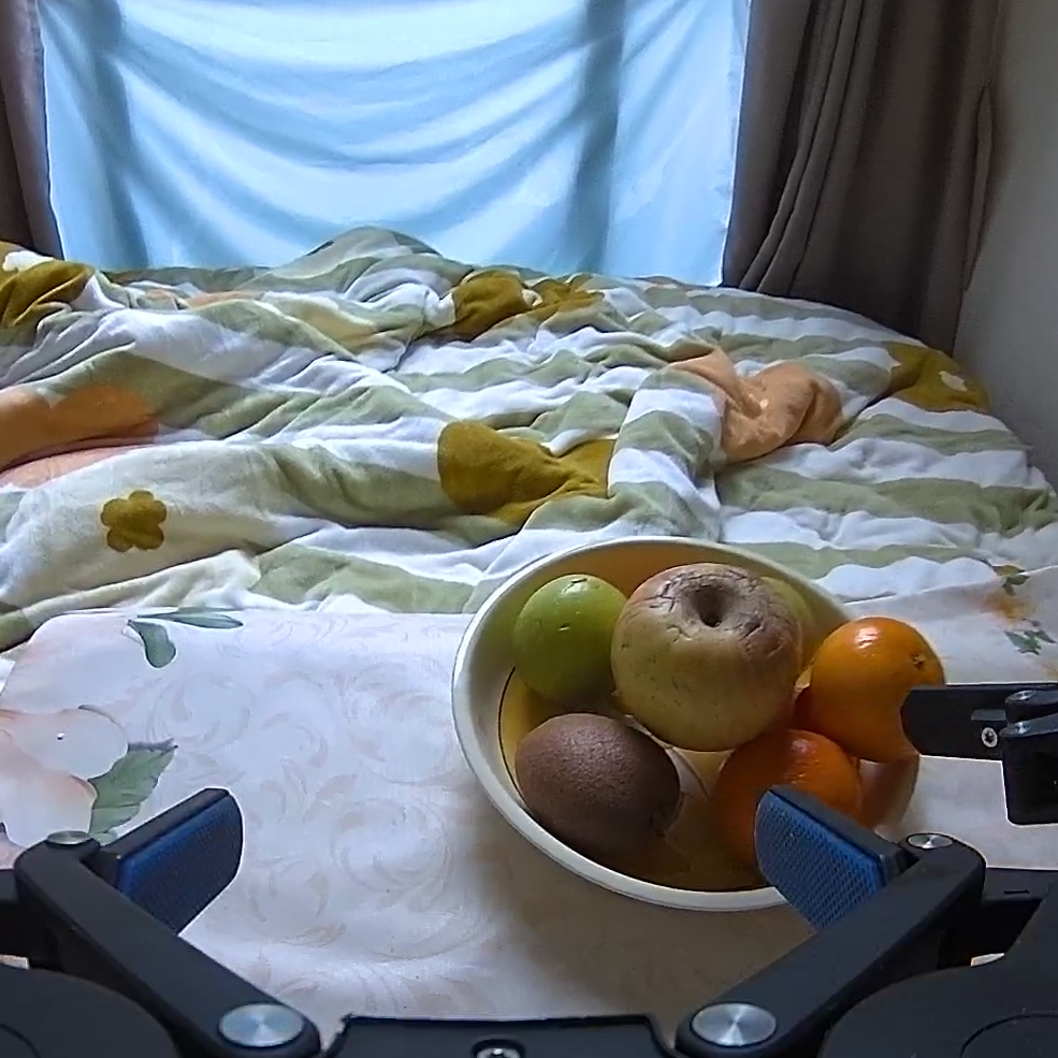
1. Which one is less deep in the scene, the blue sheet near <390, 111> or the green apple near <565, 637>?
The green apple.
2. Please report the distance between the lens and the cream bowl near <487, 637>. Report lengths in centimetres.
33.7 centimetres.
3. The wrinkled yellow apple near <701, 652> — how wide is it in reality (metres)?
0.067 metres.
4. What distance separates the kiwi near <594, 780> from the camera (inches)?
10.7 inches.
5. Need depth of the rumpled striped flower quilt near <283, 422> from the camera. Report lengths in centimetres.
82.1 centimetres.
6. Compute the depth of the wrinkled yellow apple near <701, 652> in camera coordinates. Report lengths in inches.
10.4 inches.
